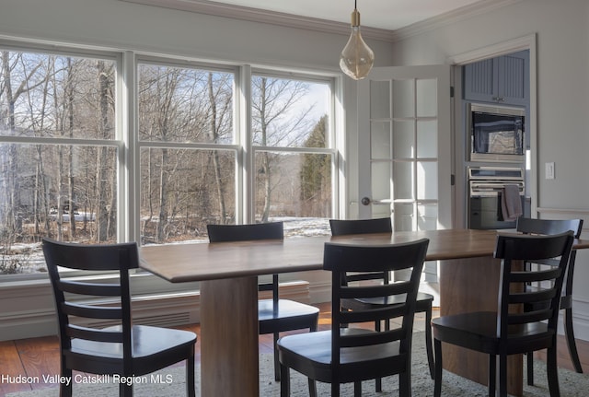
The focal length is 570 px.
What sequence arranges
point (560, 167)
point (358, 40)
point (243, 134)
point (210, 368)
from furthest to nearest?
point (243, 134)
point (560, 167)
point (358, 40)
point (210, 368)

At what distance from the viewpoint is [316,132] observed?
5047mm

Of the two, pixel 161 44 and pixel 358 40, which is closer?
pixel 358 40

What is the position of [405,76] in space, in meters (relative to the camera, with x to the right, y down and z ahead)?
(0.92, -1.01, 4.72)

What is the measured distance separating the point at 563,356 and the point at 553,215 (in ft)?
3.34

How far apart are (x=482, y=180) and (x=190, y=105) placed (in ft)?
9.14

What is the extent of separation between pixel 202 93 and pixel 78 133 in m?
1.00

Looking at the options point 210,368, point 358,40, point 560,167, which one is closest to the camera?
point 210,368

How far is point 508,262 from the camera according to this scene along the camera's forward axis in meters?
2.07

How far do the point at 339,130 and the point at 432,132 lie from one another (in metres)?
0.84

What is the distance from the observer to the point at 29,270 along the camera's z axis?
12.9 ft

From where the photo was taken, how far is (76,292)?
192 centimetres

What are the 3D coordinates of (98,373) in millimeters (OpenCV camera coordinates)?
(-668, 595, 1932)

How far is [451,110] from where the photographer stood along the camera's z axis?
4.76 metres

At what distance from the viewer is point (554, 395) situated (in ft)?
7.73

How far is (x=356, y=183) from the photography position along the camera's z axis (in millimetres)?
5086

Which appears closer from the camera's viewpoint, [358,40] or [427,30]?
[358,40]

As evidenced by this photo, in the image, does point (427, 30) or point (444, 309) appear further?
point (427, 30)

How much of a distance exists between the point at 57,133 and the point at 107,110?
390 millimetres

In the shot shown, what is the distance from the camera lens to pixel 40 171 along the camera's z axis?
394 cm

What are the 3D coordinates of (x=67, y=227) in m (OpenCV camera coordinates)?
(-1.61, 0.20, 4.04)

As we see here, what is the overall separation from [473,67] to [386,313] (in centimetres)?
396

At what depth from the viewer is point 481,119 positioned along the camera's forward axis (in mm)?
5262
